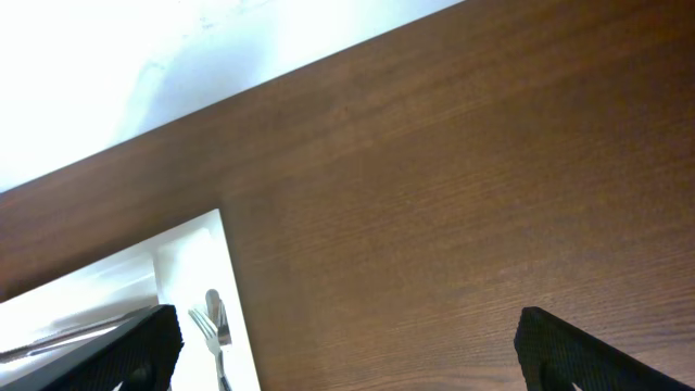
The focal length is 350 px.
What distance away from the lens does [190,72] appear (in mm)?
439

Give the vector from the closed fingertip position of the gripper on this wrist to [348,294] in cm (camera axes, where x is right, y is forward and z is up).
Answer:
(0.4, 28.7, -7.4)

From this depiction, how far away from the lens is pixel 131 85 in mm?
434

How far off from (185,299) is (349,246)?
204 mm

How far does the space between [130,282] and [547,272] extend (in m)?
0.473

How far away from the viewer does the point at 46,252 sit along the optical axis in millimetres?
516

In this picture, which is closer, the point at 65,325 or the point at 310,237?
the point at 310,237

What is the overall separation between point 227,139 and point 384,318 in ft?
1.015

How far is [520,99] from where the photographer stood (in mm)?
388

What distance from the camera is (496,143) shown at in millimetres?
382

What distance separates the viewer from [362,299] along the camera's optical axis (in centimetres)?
37.6

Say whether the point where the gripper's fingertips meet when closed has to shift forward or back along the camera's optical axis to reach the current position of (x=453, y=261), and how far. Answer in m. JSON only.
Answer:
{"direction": "forward", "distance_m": 0.267}

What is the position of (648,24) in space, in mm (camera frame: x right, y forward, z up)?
(324, 372, 181)

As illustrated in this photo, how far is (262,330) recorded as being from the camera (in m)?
0.396

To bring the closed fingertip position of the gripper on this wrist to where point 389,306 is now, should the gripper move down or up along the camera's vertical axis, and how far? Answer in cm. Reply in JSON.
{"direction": "down", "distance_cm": 8.3}

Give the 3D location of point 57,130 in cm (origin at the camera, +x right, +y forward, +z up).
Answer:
(-39.3, 47.7, 8.7)

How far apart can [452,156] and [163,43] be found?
346 mm

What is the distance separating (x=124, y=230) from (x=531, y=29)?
1.911 ft

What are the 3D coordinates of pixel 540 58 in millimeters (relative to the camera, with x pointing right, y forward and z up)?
(221, 394, 154)

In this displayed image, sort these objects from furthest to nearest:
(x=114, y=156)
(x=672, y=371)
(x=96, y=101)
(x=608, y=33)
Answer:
(x=114, y=156) → (x=96, y=101) → (x=608, y=33) → (x=672, y=371)

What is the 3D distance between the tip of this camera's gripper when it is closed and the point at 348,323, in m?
0.297

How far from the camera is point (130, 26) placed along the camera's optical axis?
361 mm

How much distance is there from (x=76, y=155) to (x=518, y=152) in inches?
24.44

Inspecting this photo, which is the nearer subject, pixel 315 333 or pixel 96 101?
pixel 315 333

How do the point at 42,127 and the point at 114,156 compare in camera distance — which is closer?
the point at 42,127

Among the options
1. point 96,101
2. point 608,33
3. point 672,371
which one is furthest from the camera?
point 96,101

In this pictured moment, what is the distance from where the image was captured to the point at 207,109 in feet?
1.658
